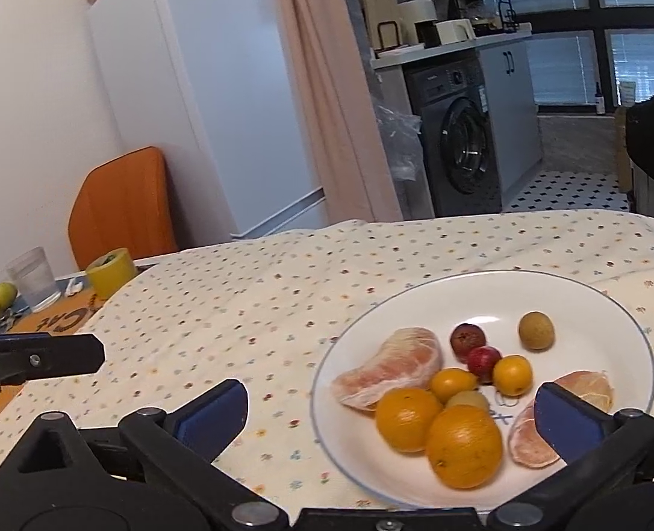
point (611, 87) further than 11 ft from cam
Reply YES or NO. NO
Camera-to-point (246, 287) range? 1.6 ft.
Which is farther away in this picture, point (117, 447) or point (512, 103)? I think point (512, 103).
